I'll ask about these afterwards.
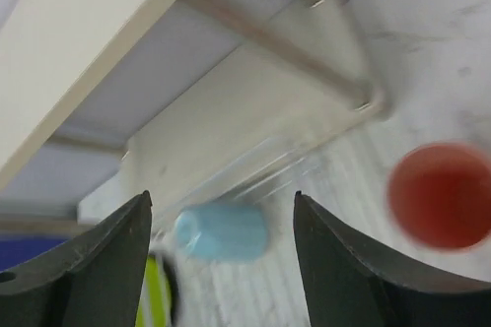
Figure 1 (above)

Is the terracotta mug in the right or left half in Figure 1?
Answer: Right.
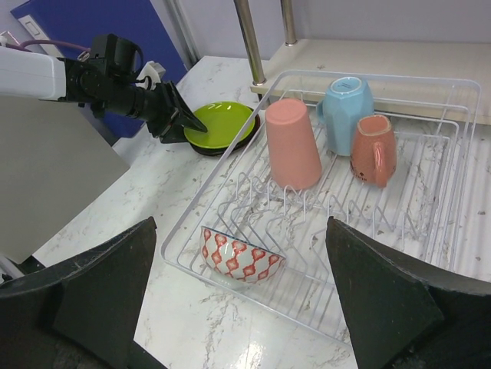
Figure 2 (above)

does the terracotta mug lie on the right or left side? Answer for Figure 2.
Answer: Right.
